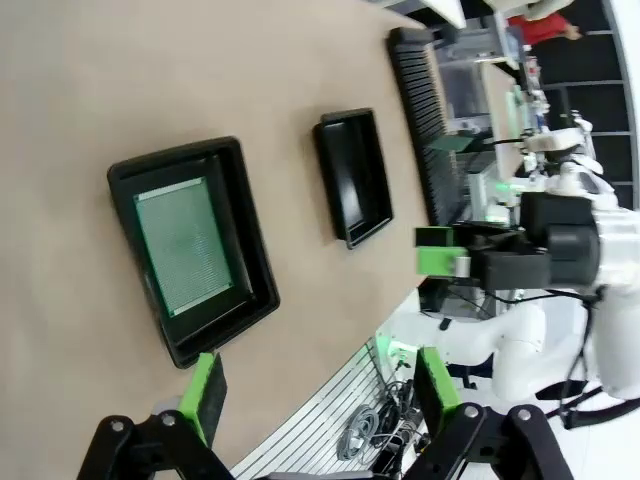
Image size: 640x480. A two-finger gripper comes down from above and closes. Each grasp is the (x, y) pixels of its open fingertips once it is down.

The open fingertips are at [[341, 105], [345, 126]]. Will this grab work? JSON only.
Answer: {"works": true}

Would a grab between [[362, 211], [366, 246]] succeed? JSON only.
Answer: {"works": true}

